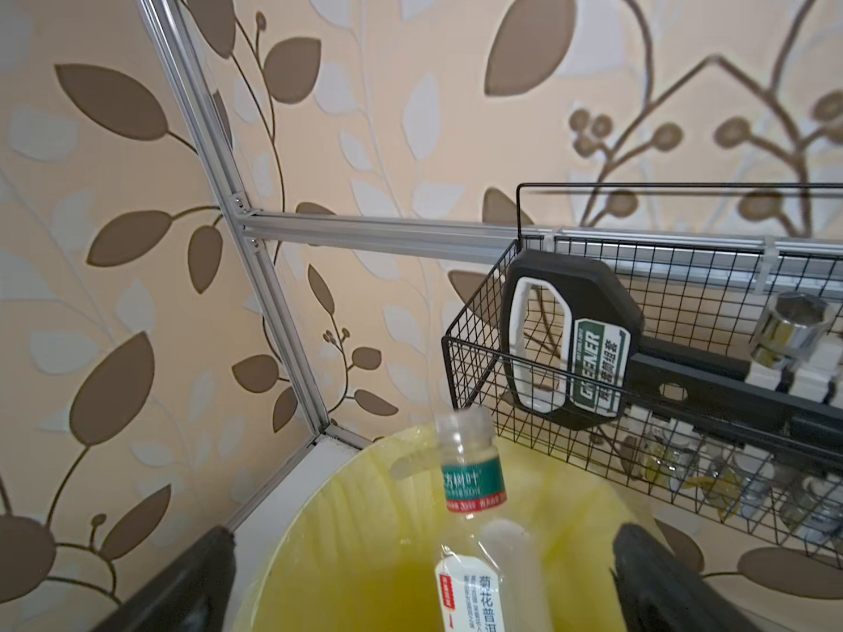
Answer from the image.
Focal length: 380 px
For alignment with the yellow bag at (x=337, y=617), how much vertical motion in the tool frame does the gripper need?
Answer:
In the eye-in-hand camera, the up/down gap between the gripper's aim and the yellow bag at (x=337, y=617) is 248 millimetres down.
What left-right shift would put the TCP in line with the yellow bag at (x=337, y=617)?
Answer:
I need to move sideways to line up with the yellow bag at (x=337, y=617), and the move is 70 millimetres to the left.
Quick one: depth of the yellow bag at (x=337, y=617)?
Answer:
The camera sees the yellow bag at (x=337, y=617) at a depth of 314 millimetres.
